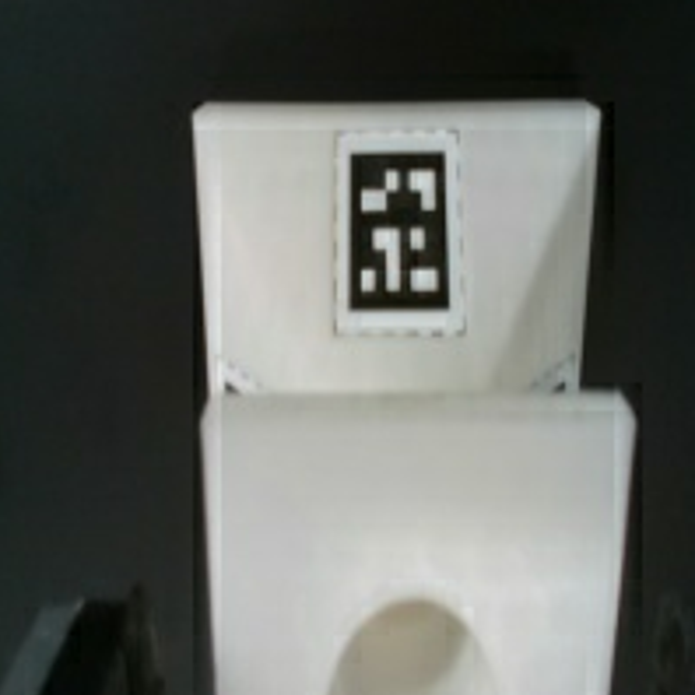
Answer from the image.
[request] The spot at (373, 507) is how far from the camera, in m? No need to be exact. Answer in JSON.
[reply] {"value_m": 0.07}
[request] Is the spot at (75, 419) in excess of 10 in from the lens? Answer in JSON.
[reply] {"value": false}
